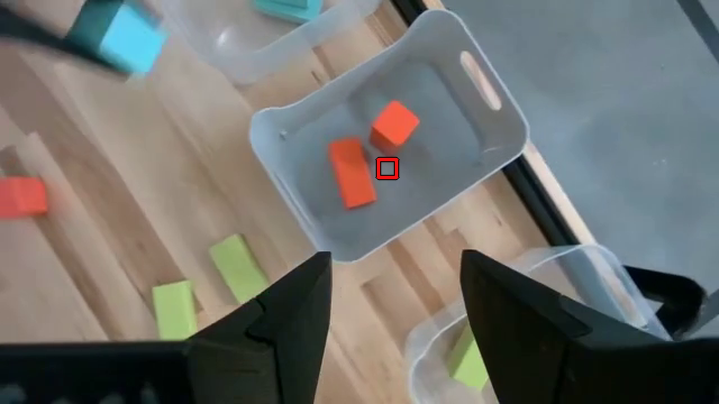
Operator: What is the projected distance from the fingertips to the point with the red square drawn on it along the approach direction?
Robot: 264 millimeters
